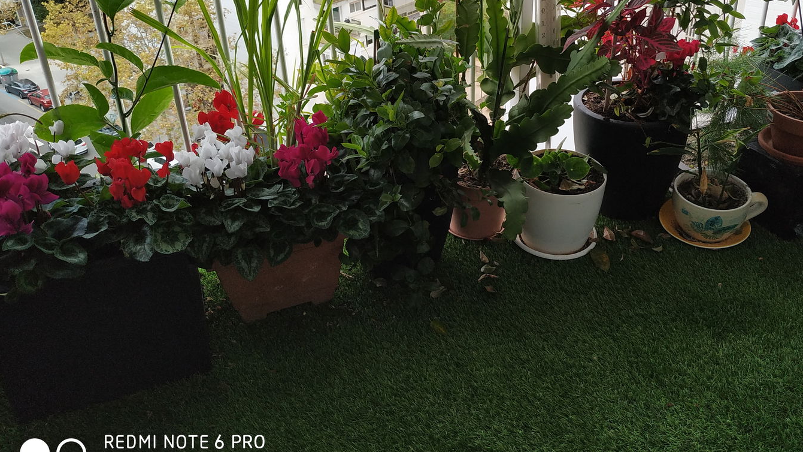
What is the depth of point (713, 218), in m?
1.684
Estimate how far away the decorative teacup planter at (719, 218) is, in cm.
174.5
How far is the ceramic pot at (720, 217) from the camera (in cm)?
174.5
